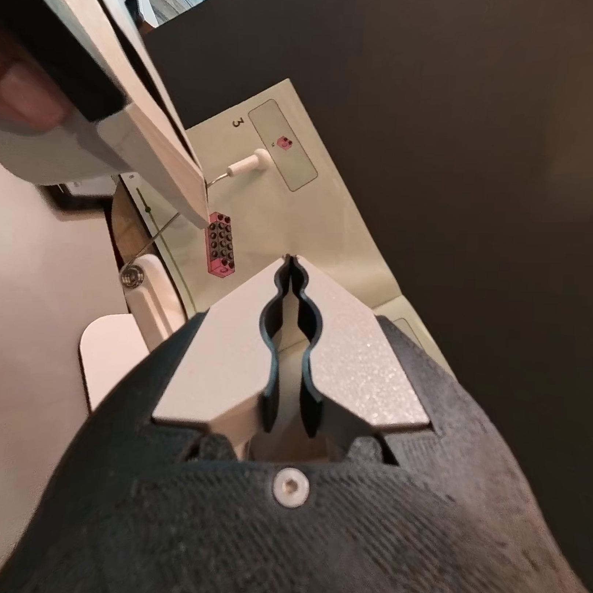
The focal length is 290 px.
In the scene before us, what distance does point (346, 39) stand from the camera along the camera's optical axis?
0.510ft

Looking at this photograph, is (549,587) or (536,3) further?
(536,3)

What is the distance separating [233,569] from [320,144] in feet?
0.537

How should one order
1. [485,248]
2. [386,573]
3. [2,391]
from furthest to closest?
[2,391]
[485,248]
[386,573]

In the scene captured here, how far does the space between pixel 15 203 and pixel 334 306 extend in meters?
0.305

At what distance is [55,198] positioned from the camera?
0.893 ft

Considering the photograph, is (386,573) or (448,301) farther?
(448,301)

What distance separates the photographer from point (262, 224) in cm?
15.1

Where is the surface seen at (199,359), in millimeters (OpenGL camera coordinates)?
(-26, -16, -79)

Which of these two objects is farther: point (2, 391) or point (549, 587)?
point (2, 391)

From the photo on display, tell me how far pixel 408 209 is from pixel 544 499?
5.49 inches

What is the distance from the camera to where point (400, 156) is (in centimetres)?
14.7

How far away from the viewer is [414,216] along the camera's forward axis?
14.4cm

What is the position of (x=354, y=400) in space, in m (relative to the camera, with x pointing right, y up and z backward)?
(0.013, -0.024, -0.070)

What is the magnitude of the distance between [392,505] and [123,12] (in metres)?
0.177

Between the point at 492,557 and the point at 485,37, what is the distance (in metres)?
0.207

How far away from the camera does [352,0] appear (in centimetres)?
15.7

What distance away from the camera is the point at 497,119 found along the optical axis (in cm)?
14.0

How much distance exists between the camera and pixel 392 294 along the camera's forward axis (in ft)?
0.467

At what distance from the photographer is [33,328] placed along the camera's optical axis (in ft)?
0.722

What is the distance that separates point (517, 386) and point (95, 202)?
1.199 ft

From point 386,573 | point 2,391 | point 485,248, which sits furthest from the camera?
point 2,391

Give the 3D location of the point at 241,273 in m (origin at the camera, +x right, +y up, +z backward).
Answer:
(-0.028, 0.012, -0.150)
